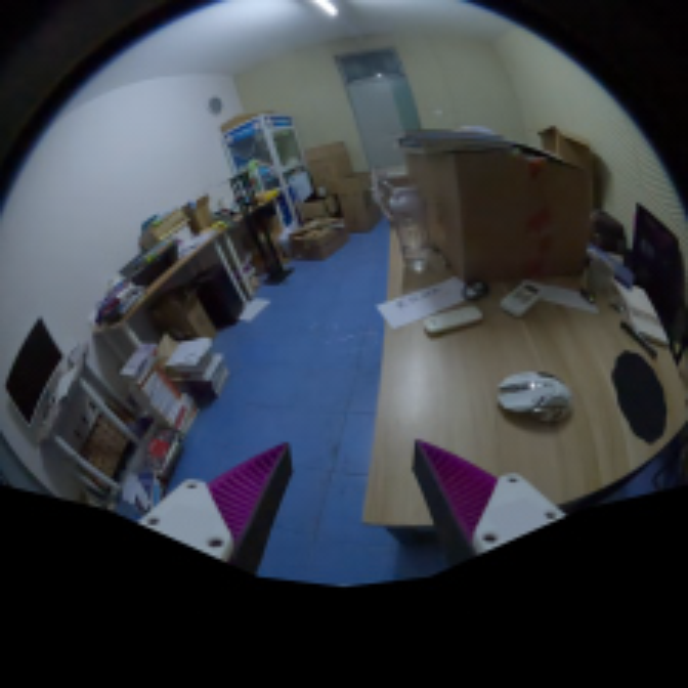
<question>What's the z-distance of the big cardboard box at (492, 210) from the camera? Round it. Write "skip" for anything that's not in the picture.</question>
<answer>Around 0.44 meters.</answer>
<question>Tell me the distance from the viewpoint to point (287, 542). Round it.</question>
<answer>Around 0.83 meters.</answer>
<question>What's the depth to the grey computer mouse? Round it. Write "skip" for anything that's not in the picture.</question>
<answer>Around 0.30 meters.</answer>
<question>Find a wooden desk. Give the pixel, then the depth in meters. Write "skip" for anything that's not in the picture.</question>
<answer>(462, 370), 0.41 meters</answer>
